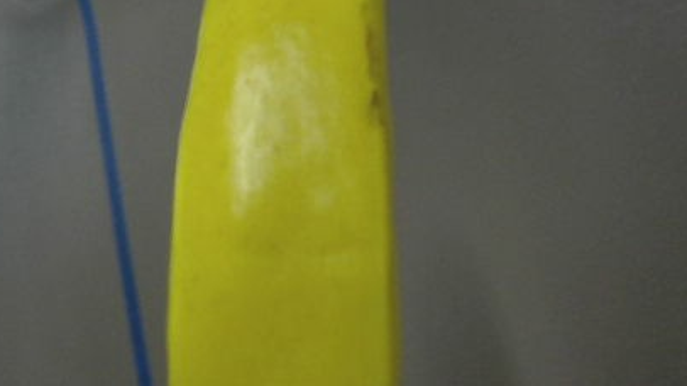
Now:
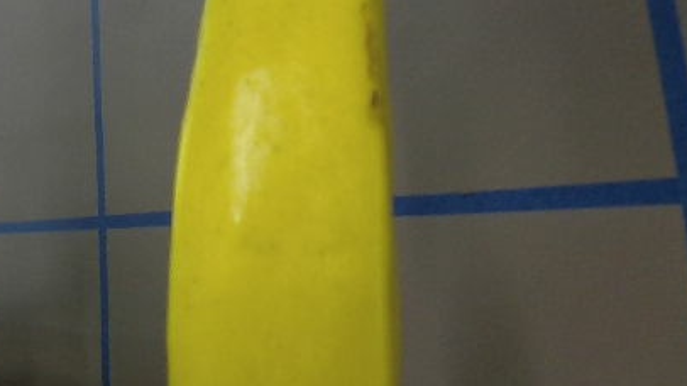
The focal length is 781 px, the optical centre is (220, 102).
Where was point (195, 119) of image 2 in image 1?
moved
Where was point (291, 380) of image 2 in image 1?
moved
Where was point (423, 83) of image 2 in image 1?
out of view
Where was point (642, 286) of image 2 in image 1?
out of view
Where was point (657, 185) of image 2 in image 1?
out of view
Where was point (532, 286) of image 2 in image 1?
out of view
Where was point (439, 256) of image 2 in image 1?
out of view
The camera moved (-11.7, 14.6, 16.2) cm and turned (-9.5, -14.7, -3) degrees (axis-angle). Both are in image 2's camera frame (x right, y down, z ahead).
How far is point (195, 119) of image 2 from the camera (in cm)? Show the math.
In image 1: it moved, so can't triangulate
Depth ~ 14.6 cm
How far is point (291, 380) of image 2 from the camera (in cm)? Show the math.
In image 1: it moved, so can't triangulate
Depth ~ 11.9 cm
